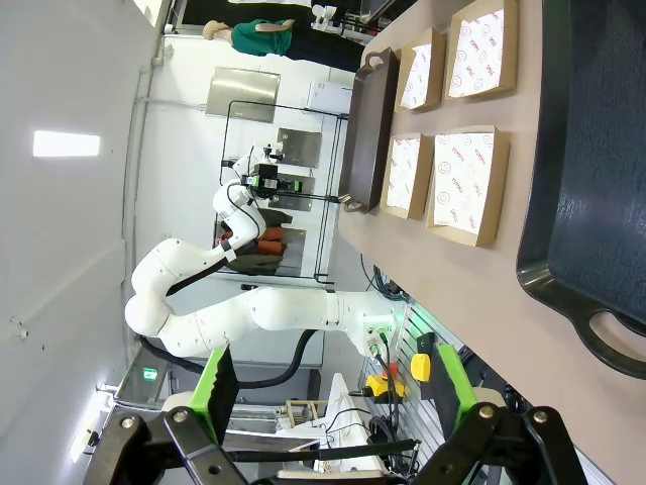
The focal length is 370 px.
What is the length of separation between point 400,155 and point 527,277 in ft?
1.288

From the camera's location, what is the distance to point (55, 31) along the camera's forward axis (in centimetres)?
164.1

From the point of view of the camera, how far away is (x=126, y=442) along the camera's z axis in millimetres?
73

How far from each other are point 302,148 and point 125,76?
222.3 cm

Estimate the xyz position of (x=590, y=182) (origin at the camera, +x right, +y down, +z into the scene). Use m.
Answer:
(0.239, -0.061, 0.263)

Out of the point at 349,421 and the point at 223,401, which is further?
the point at 349,421

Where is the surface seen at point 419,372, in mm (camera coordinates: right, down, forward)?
(213, 272, 768)

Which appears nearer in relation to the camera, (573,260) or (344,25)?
(573,260)

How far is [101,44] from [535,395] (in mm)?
3489

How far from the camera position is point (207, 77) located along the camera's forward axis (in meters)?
3.913

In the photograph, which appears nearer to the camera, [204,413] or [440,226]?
[204,413]

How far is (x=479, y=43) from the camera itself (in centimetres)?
42.8

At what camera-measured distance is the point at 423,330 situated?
0.837 metres

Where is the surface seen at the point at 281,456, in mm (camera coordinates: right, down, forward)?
(-81, 387, 612)

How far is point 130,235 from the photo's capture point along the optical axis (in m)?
3.876

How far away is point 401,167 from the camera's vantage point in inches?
25.39

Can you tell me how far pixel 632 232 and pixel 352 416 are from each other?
0.981 meters

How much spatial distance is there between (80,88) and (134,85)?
1.241 meters

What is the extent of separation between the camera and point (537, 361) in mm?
319

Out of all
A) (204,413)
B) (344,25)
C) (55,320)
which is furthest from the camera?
(344,25)

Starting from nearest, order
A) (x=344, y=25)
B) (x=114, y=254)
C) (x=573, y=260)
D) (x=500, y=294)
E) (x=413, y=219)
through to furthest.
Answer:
(x=573, y=260) < (x=500, y=294) < (x=413, y=219) < (x=344, y=25) < (x=114, y=254)

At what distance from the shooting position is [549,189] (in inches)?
12.11

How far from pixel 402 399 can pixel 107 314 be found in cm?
351.8
